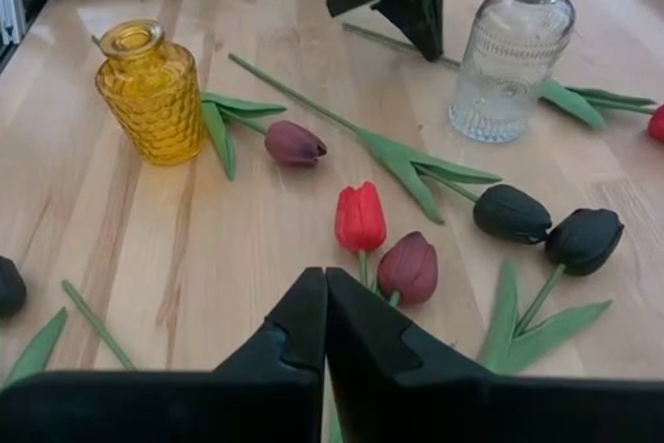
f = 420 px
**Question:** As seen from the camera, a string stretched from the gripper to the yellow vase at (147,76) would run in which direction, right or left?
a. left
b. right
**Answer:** a

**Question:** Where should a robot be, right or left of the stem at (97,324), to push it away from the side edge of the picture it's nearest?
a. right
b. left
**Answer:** b

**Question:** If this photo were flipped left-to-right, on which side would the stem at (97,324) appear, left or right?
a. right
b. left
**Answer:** a

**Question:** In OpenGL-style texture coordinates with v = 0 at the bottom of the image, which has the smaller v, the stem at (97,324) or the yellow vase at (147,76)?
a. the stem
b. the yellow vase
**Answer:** a

